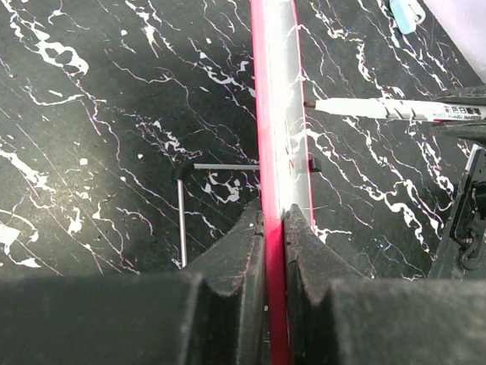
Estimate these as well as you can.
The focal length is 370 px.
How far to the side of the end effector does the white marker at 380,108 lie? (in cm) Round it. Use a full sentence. The horizontal offset in the image from the tool tip to the white marker at 380,108 is 5 cm right.
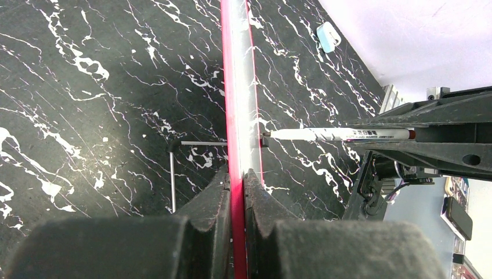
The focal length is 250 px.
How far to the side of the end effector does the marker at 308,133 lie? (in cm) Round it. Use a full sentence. The horizontal offset in the image from the tool tip to the marker at 308,133 is 6 cm right.
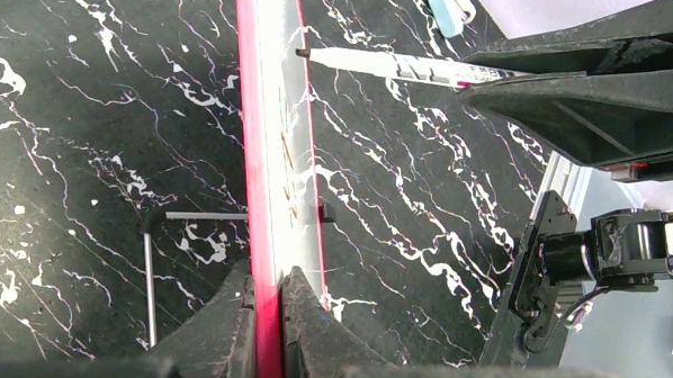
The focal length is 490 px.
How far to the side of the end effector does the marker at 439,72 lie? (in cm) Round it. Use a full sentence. The horizontal offset in the image from the tool tip to the marker at 439,72 is 7 cm right.
